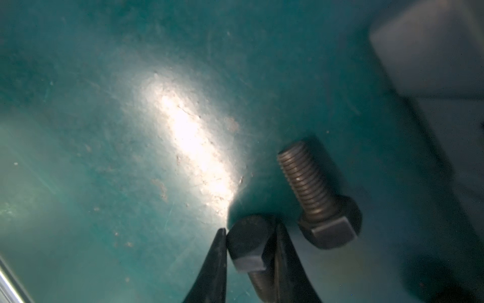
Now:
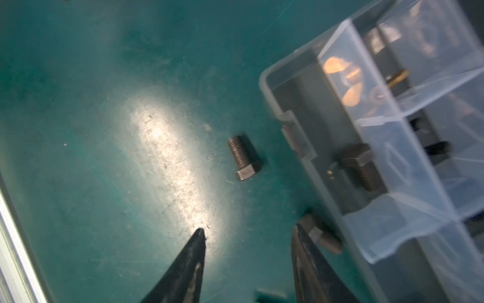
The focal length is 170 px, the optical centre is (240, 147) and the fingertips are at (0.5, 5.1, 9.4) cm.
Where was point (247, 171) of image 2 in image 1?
[337, 230]
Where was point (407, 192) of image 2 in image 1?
out of view
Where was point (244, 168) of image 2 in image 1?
[327, 222]
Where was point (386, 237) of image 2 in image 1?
out of view
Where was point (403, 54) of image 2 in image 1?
out of view
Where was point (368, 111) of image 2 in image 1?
out of view
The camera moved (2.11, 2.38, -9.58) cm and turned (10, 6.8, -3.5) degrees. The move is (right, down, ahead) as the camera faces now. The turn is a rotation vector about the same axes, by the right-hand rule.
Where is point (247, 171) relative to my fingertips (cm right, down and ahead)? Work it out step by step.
In image 1: (337, 230)
Lens distortion: small
Corrected for the turn = (337, 230) rotated by (-10, -6.8, 3.5) degrees = (314, 270)
Parallax in y = 270 − 171 = 99 px
Pixels from centre = 270 − 147 = 123 px
Depth = (focal length × move down − pixels from centre × move ahead) ÷ parallax = (170 × 2.38 − 123 × (-9.58)) ÷ 99 = (404.6 − (-1178.34)) ÷ 99 = 1582.94 ÷ 99 = 16.0 cm
Right of the camera ≈ 0.7 cm
Down from the camera ≈ 2.1 cm
From the fingertips = (right, down, depth) − fingertips = (0.7, 2.1, 16.0) − (0.5, 5.1, 9.4) = (0.2, -3.0, 6.6) cm
Between the fingers? no
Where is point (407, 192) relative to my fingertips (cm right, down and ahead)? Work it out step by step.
In image 1: out of view, so can't triangulate
Depth by eye ≈ 14.2 cm
Right of the camera ≈ 14.0 cm
Down from the camera ≈ 3.5 cm
From the fingertips = (right, down, depth) − fingertips = (14.0, 3.5, 14.2) − (0.5, 5.1, 9.4) = (13.5, -1.6, 4.8) cm
Between the fingers? no
